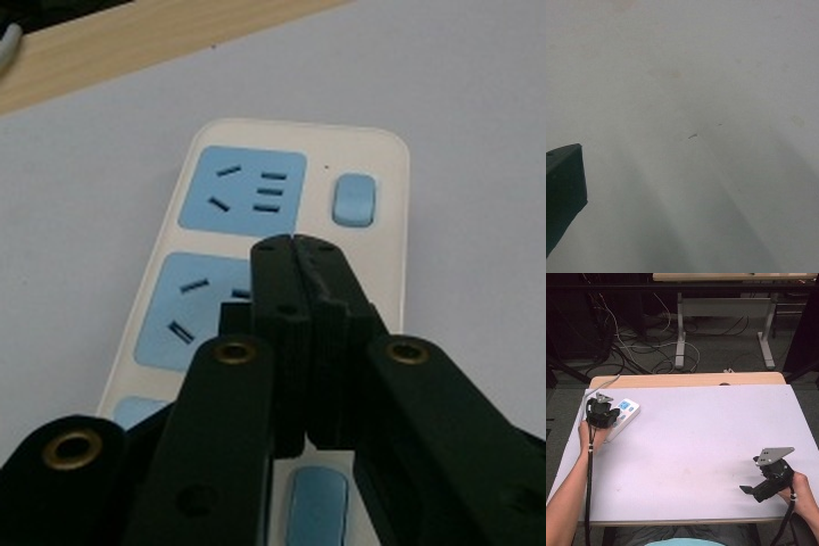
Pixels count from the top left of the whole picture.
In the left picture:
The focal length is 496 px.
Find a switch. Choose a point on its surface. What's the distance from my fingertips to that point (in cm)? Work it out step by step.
Where the fingertips would meet: pixel (299, 306), depth ≈ 11.4 cm
Switch: pixel (356, 198), depth ≈ 14.1 cm
Forward = object depth - fingertip depth = 14.1 - 11.4 = 2.7 cm
Right of the fingertips ≈ 1.9 cm
Down from the fingertips ≈ -2.9 cm
Straight-line distance = sqrt(forward^2 + right^2 + down^2) = sqrt(2.7^2 + 1.9^2 + (-2.9)^2) = 4.4 cm
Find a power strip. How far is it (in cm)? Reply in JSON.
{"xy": [228, 241], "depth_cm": 13.9}
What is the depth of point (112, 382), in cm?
12.0
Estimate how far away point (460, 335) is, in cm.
14.9
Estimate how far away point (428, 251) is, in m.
0.165
